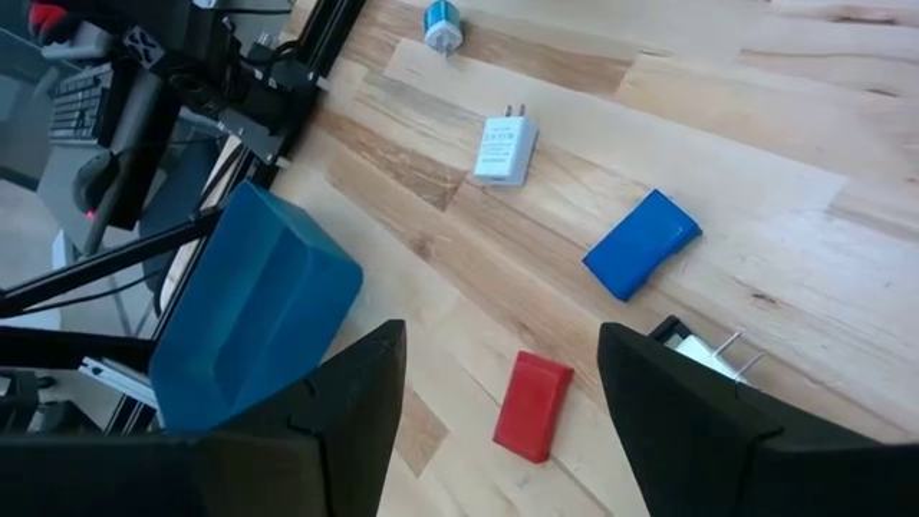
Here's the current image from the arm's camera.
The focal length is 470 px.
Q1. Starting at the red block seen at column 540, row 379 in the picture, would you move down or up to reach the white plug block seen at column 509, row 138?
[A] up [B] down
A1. [A] up

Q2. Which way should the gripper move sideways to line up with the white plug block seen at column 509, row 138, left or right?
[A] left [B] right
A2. [B] right

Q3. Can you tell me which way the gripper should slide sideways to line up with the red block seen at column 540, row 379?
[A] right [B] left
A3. [A] right

